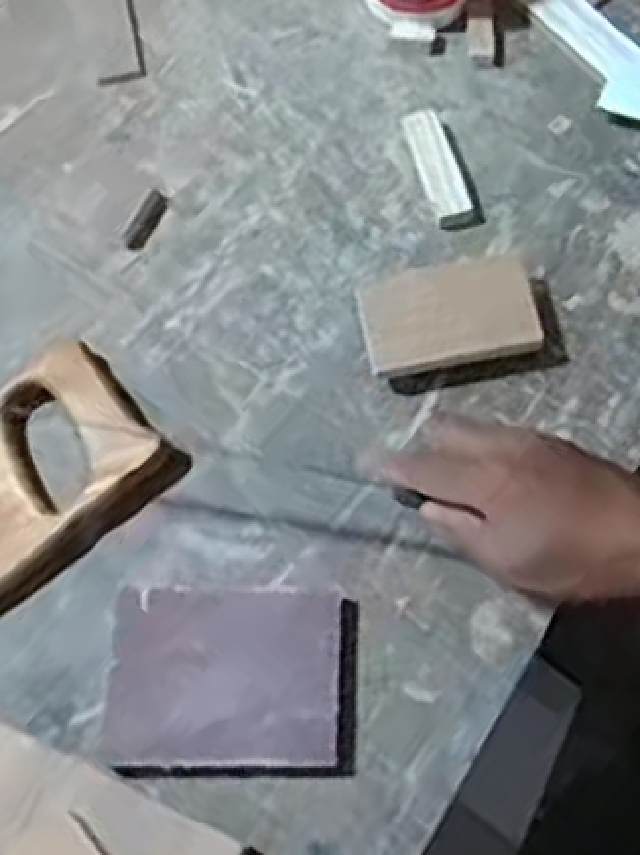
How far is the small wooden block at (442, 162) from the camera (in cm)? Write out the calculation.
Opposite edges: (416, 111), (463, 229)
Real size ≈ 8.4 cm
Size in the image = √((463 − 416)² + (229 − 111)²) = 127 px
Focal length ≈ 1190 px
Depth = focal length × real size ÷ size in the image = 1190 × 8.4 ÷ 127 = 78.7 cm
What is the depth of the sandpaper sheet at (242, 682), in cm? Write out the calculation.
Opposite edges: (106, 685), (357, 685)
Real size ≈ 13.8 cm
Size in the image = 357 − 106 = 251 px
Depth = focal length × real size ÷ size in the image = 1190 × 13.8 ÷ 251 = 65.4 cm
